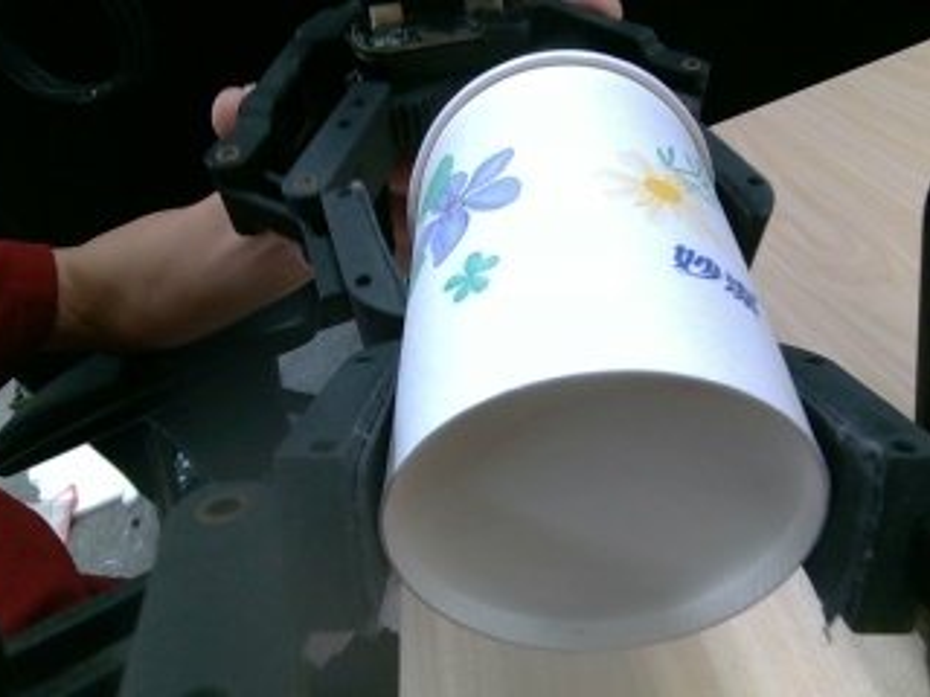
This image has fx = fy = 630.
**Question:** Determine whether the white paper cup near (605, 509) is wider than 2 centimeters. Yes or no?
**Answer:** Yes.

